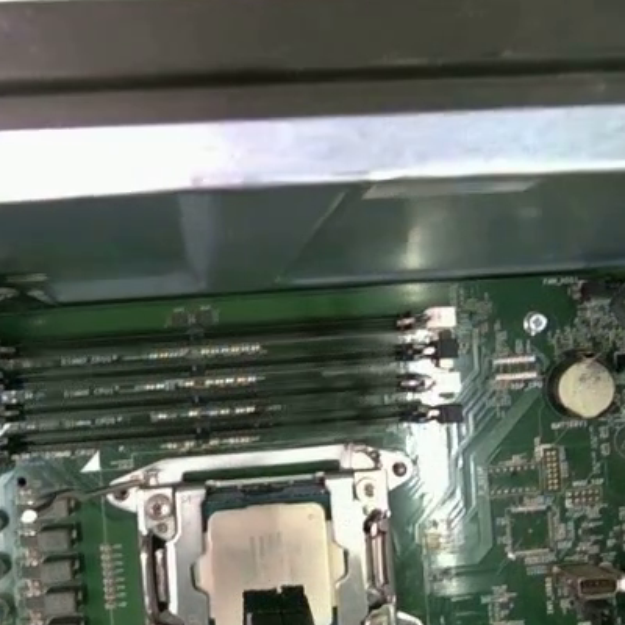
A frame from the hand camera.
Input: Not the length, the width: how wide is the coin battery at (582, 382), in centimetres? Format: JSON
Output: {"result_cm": 2.3}
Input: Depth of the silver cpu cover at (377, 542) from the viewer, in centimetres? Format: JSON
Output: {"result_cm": 20.6}
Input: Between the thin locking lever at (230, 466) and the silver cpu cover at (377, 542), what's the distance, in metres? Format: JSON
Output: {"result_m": 0.055}
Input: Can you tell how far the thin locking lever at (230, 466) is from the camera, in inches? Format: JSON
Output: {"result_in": 8.1}
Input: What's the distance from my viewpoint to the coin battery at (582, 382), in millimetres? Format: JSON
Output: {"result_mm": 211}
